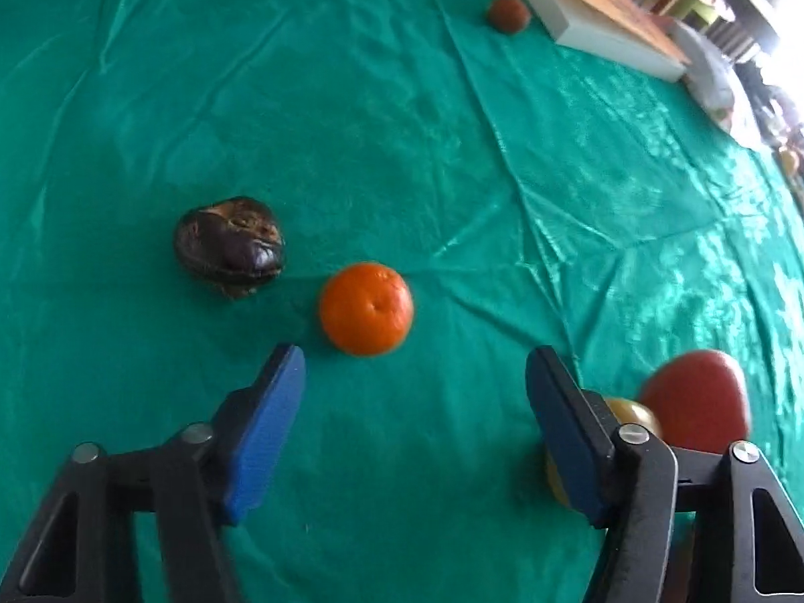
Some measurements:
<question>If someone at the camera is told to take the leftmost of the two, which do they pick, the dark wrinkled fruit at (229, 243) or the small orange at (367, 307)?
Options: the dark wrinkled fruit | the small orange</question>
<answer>the dark wrinkled fruit</answer>
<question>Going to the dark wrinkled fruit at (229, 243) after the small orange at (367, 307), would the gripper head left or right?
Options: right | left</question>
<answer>left</answer>
